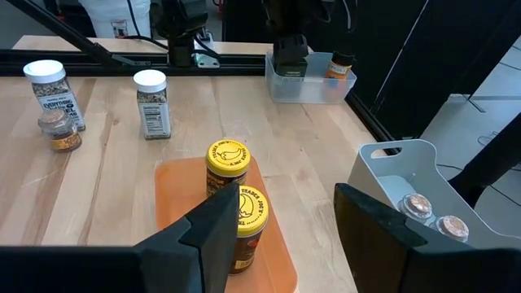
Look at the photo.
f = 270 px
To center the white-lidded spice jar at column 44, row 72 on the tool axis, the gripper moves 30.8 cm to the left and 2.8 cm up.
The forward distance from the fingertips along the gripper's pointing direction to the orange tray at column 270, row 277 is 14.2 cm.
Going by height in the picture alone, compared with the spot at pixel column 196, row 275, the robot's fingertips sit higher.
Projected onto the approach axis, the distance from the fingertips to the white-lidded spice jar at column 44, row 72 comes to 27.3 cm.
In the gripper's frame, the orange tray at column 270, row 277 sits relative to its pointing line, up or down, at 19.7 cm down.
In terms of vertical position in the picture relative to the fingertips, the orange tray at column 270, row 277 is further down.
